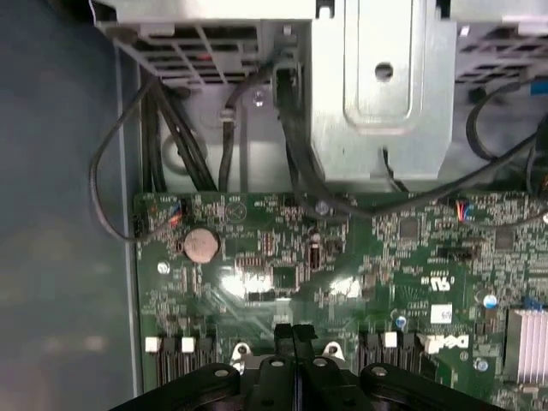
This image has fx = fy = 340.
the board located at 256,257 z-depth (millimeters): 202
pixel 343,354 depth (from camera) (millimeters): 208
pixel 17,182 compared to pixel 101,217, nearer: pixel 17,182
camera depth of pixel 505,136 (millimeters): 208
